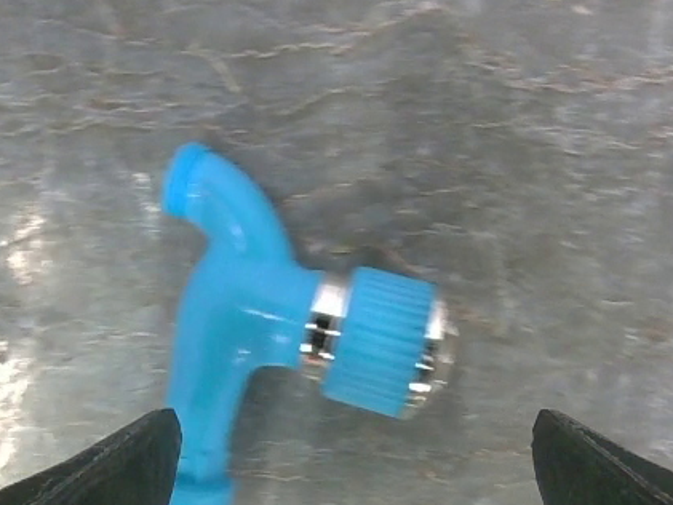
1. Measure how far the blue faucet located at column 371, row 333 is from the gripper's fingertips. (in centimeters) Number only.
2.3
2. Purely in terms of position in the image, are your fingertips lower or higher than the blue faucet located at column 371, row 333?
lower
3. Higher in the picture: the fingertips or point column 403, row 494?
the fingertips
